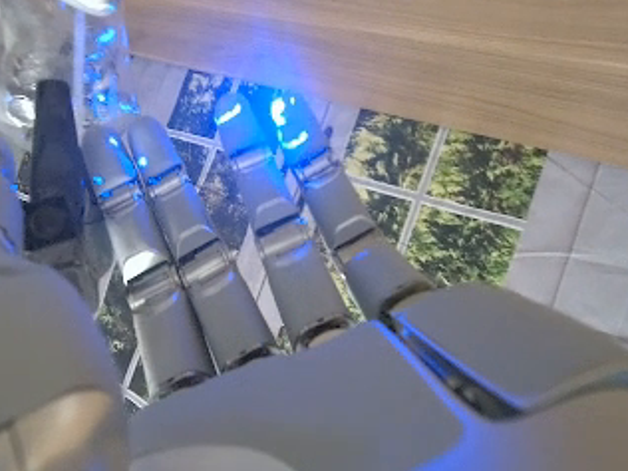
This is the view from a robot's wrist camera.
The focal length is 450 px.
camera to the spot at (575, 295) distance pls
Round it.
From the viewpoint of this photo, the spot at (575, 295) is 51 cm away.
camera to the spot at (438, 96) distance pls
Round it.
From the viewpoint of this photo, the spot at (438, 96) is 54 cm away.
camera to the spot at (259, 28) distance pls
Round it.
From the viewpoint of this photo, the spot at (259, 28) is 55 cm away.
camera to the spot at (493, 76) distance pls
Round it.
From the viewpoint of this photo, the spot at (493, 76) is 47 cm away.
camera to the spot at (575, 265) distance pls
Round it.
From the viewpoint of this photo, the spot at (575, 265) is 52 cm away.
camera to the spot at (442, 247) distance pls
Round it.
From the viewpoint of this photo, the spot at (442, 247) is 56 cm away.
